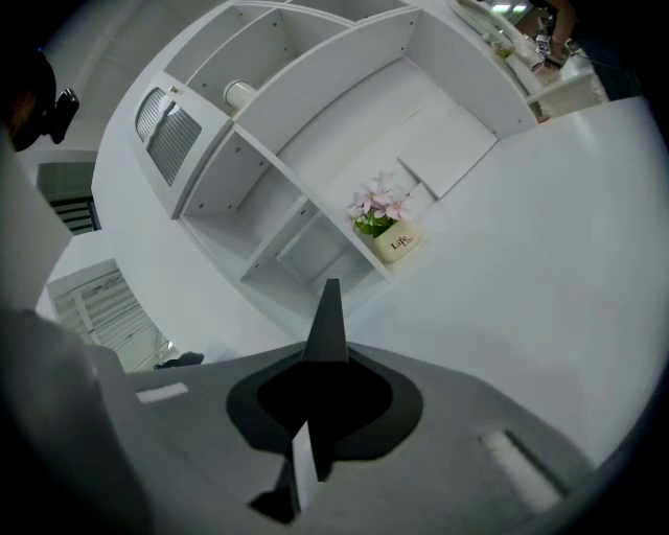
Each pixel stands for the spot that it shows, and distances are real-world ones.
pixel 443,239–pixel 359,195 distance: 20.7 centimeters
more remote of pixel 443,239 and pixel 337,200: pixel 337,200
distance from camera to pixel 302,128: 44.4 centimeters
